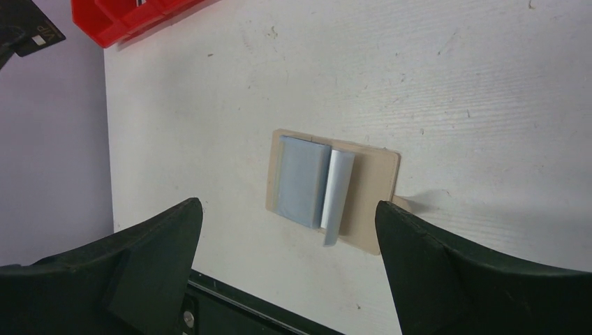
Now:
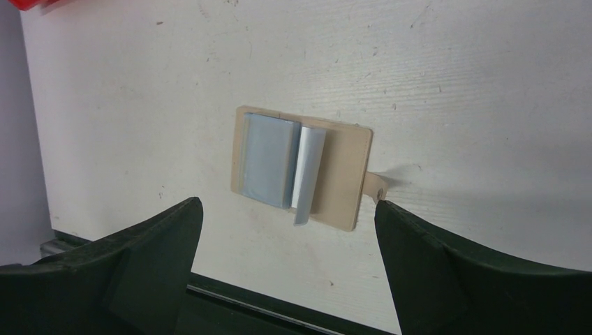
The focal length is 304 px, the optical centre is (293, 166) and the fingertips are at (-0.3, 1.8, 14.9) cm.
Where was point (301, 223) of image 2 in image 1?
[330, 244]
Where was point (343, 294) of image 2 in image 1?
[369, 318]
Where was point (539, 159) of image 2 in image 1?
[580, 188]
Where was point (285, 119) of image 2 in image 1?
[317, 142]
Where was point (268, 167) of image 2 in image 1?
[300, 187]
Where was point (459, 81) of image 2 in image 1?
[489, 106]
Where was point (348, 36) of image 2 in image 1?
[376, 64]
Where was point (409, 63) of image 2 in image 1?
[436, 88]
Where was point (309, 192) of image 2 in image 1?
[337, 213]
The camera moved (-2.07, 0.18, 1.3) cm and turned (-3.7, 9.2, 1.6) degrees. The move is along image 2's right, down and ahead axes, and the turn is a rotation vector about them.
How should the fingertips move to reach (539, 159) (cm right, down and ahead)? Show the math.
Same point in image 1: (580, 188)
Lens distortion: small
Without the rotation = (580, 188) rotated by (3.7, -9.2, -1.6) degrees = (499, 160)
Shift in x = 499 - 539 = -40 px
Pixels from centre = 499 - 293 = 206 px
Depth = (focal length * move right - pixels from centre * move ahead) / shift = (304 * (-2.07) - 206 * 1.3) / (-40) = (-629.28 - 267.8) / (-40) = -897.08 / (-40) = 22.4 cm
Right of the camera ≈ 18.4 cm
Down from the camera ≈ -0.6 cm
From the fingertips = (right, down, depth) - fingertips = (18.4, -0.6, 22.4) - (-0.3, 1.8, 14.9) = (18.7, -2.4, 7.5) cm
Between the fingers? no
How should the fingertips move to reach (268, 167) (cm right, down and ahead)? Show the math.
Same point in image 1: (300, 187)
Lens distortion: small
Without the rotation = (300, 187) rotated by (3.7, -9.2, -1.6) degrees = (251, 168)
Shift in x = 251 - 268 = -17 px
Pixels from centre = 251 - 293 = -42 px
Depth = (focal length * move right - pixels from centre * move ahead) / shift = (304 * (-2.07) - (-42) * 1.3) / (-17) = (-629.28 - (-54.6)) / (-17) = -574.68 / (-17) = 33.8 cm
Right of the camera = (x - centre x) * depth / focal length = (268 - 293) * 33.8 / 304 = -2.8 cm
Down from the camera = (y - centre y) * depth / focal length = (167 - 166) * 33.8 / 304 = 0.1 cm
From the fingertips = (right, down, depth) - fingertips = (-2.8, 0.1, 33.8) - (-0.3, 1.8, 14.9) = (-2.5, -1.7, 18.9) cm
Between the fingers? no
